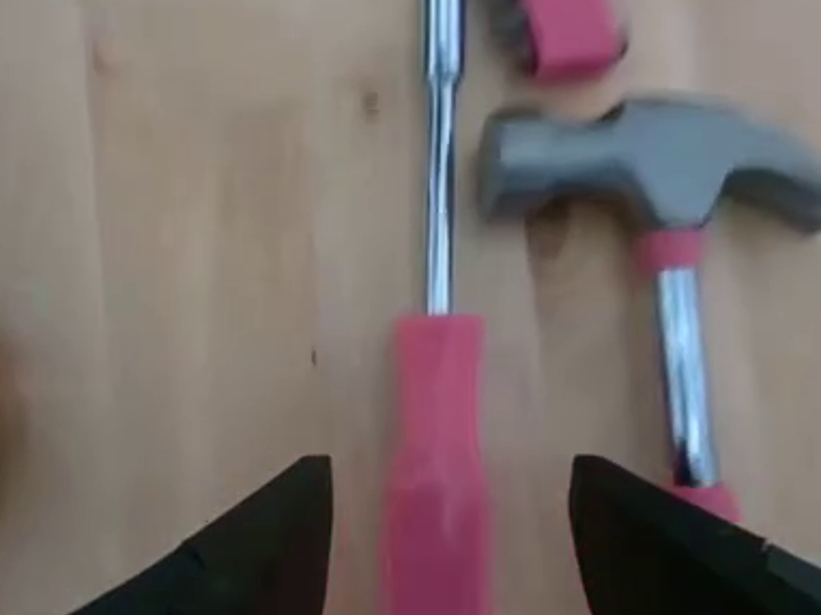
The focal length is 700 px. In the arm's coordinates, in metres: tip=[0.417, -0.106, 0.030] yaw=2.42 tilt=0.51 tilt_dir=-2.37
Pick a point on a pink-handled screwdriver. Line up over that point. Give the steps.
Pink-handled screwdriver: at (437, 508)
Spot straight below the gripper: (436, 478)
Gap right in the image ≈ 0.001 m
Gap up in the image ≈ -0.006 m
Image right, in the arm's axes = (cos(yaw), sin(yaw)) = (cos(2.42), sin(2.42)) = (-0.751, 0.661)
Image up, in the arm's axes = (-sin(yaw), cos(yaw)) = (-0.661, -0.751)
Move = gap right × image right + gap up × image up = 0.001 × (-0.751, 0.661) + (-0.006) × (-0.661, -0.751) = (0.003, 0.005) m
Goal = tip + move = (0.417, -0.106) + (0.003, 0.005) = (0.420, -0.101) m
Length of the move = √(0.003² + 0.005²) = 0.006 m
Already lined up (within 0.02 m)? 0.006 < 0.02, so yes
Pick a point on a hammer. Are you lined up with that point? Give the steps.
Hammer: at (671, 188)
Spot straight below the gripper: (436, 478)
Gap right in the image ≈ 0.047 m
Gap up in the image ≈ 0.056 m
Image right, in the arm's axes = (cos(yaw), sin(yaw)) = (cos(2.42), sin(2.42)) = (-0.751, 0.661)
Image up, in the arm's axes = (-sin(yaw), cos(yaw)) = (-0.661, -0.751)
Move = gap right × image right + gap up × image up = 0.047 × (-0.751, 0.661) + 0.056 × (-0.661, -0.751) = (-0.072, -0.011) m
Goal = tip + move = (0.417, -0.106) + (-0.072, -0.011) = (0.345, -0.117) m
Length of the move = √((-0.072)² + (-0.011)²) = 0.073 m
Lined up (within 0.02 m)? 0.073 ≥ 0.02, so no
